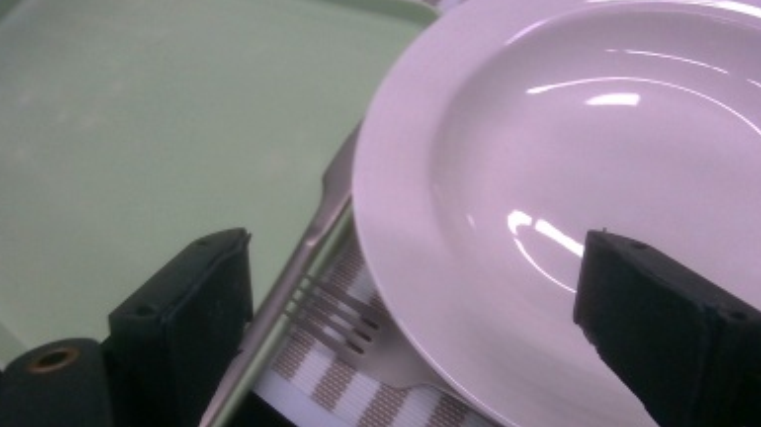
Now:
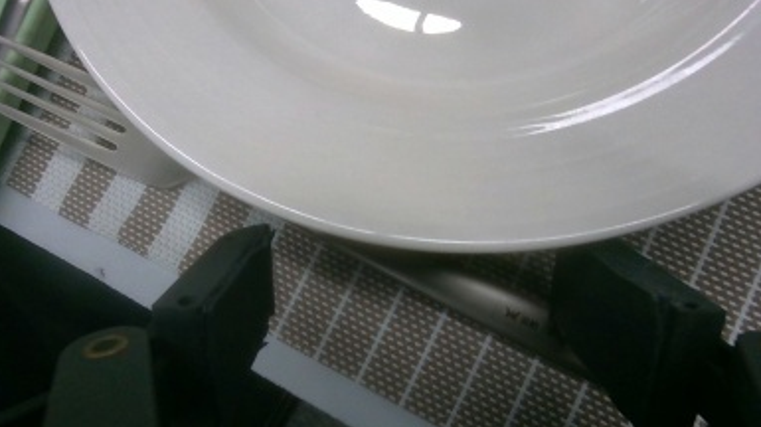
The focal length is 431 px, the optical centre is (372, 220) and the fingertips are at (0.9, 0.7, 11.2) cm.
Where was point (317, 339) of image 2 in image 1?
out of view
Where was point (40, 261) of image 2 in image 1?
out of view
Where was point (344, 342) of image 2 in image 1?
out of view
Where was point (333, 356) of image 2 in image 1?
out of view
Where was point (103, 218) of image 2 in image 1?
[347, 406]
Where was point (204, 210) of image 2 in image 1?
[428, 410]
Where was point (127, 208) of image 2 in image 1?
[365, 400]
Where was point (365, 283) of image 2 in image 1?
out of view
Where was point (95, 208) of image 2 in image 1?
[341, 397]
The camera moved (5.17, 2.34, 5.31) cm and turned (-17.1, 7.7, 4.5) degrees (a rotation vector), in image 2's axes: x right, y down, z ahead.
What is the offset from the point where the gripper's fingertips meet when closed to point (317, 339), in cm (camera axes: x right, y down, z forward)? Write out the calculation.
In image 1: out of view, so can't triangulate
Depth ≈ 11.9 cm
Right of the camera = (x - centre x) * depth / focal length = (317 - 372) * 11.9 / 431 = -1.5 cm
Down from the camera = (y - centre y) * depth / focal length = (339 - 220) * 11.9 / 431 = 3.3 cm
From the fingertips = (right, down, depth) - fingertips = (-1.5, 3.3, 11.9) - (0.9, 0.7, 11.2) = (-2.4, 2.6, 0.7) cm
Between the fingers? no
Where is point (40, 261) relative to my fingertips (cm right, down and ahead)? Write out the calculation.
In image 1: out of view, so can't triangulate
Depth ≈ 14.0 cm
Right of the camera = (x - centre x) * depth / focal length = (40 - 372) * 14.0 / 431 = -10.8 cm
Down from the camera = (y - centre y) * depth / focal length = (261 - 220) * 14.0 / 431 = 1.3 cm
From the fingertips = (right, down, depth) - fingertips = (-10.8, 1.3, 14.0) - (0.9, 0.7, 11.2) = (-11.7, 0.6, 2.8) cm
Between the fingers? no
